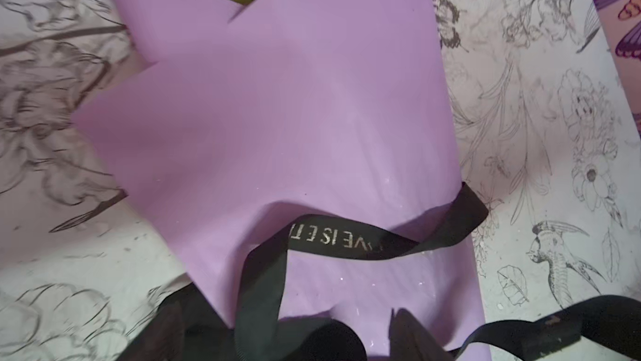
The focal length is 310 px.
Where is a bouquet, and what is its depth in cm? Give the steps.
Position in the image: (278, 145)
Edges: (127, 192), (451, 112)
Span in the image = √((451 − 127)² + (192 − 112)²) = 334 px
Physical span ≈ 22.6 cm
Depth = focal length × physical span / span in the image = 310 × 22.6 / 334 = 21.0 cm
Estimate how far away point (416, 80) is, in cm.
22.6
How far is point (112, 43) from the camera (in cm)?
19.3
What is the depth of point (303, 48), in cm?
20.5
